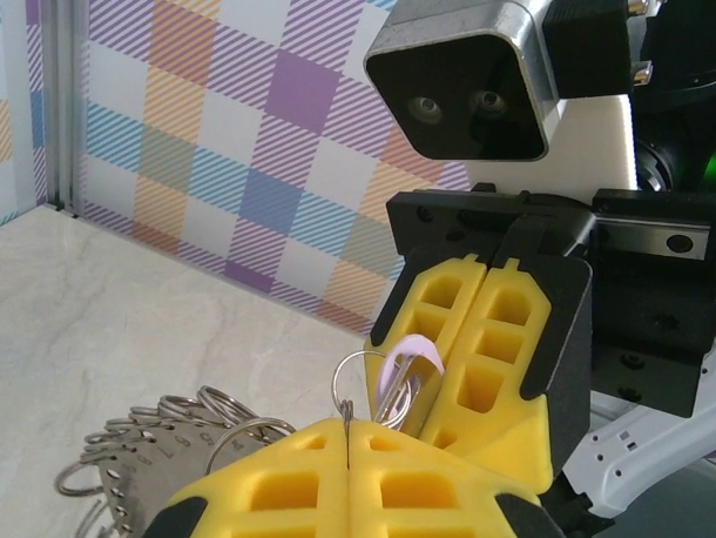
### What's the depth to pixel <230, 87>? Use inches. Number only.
25.1

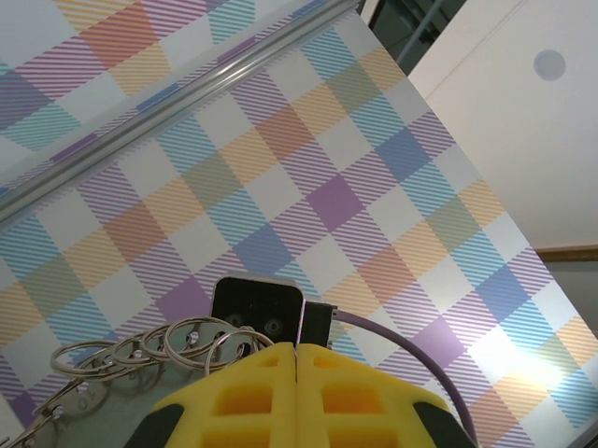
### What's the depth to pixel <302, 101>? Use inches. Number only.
29.8

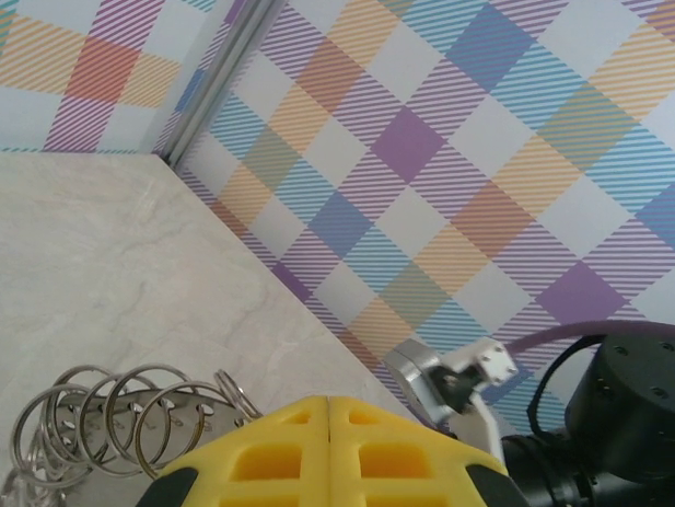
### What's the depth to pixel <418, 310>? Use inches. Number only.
28.8

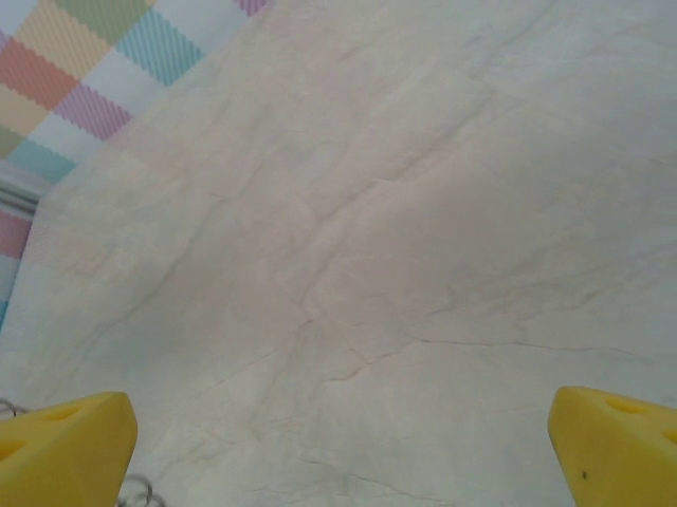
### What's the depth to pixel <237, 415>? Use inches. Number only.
12.2

